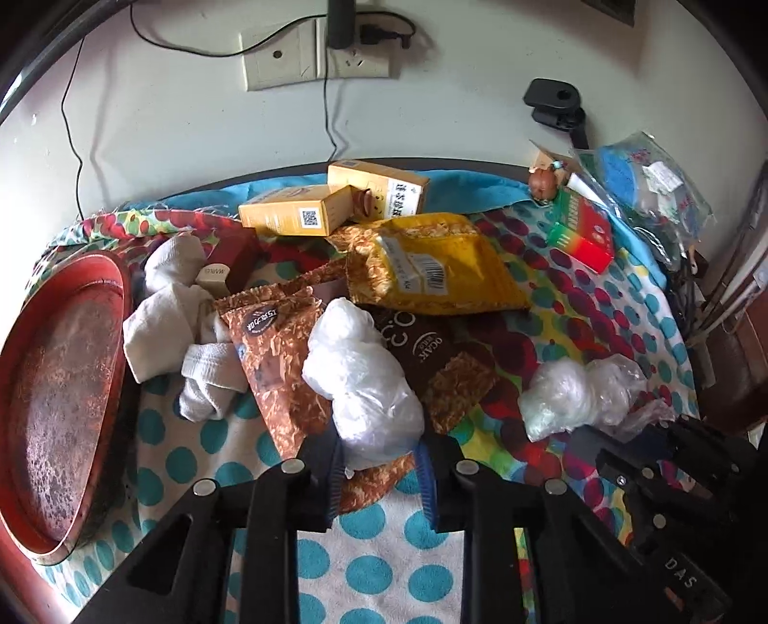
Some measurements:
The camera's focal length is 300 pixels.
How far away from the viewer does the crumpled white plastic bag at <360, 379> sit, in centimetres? About 10.3 cm from the camera.
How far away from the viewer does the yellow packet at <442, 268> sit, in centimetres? About 17.1 cm from the camera.
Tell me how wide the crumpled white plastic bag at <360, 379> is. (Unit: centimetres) Around 3.0 cm across.
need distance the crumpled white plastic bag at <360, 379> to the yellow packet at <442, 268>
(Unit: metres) About 0.099 m.
